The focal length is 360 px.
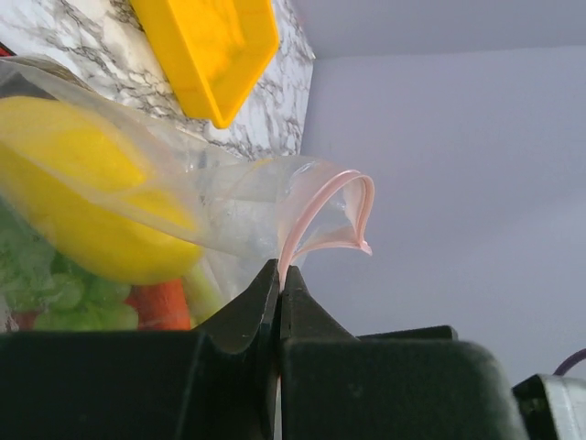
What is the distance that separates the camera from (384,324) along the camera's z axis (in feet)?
2.783

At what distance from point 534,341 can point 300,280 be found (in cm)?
79.7

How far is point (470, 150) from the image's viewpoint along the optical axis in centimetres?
84.9

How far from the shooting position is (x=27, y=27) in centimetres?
29.8

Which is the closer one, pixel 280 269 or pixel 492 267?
pixel 280 269

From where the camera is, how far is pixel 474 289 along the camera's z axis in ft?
2.578

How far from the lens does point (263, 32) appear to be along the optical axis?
1.951ft

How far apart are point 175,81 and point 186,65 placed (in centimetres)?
3.8

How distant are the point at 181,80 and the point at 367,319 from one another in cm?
66.5

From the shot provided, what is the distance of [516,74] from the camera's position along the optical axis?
0.836 m

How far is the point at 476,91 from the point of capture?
866 millimetres

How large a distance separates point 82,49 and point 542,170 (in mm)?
864

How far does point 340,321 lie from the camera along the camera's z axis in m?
0.887

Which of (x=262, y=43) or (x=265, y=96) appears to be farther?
(x=265, y=96)

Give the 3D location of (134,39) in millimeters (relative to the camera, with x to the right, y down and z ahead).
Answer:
(-183, -210, 404)

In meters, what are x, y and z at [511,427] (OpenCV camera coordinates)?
(0.017, 0.016, 0.028)

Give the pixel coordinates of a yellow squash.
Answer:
[82,188]

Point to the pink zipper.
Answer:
(320, 206)

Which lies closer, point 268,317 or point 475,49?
point 268,317
